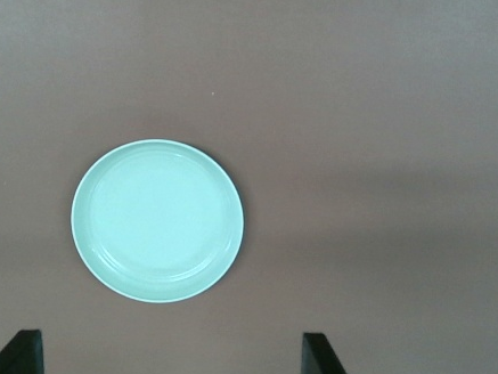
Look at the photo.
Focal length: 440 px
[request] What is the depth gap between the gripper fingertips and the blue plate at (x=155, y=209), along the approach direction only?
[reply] About 36.5 cm
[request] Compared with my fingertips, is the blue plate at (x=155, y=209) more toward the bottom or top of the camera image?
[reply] Top
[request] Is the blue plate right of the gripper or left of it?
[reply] Left
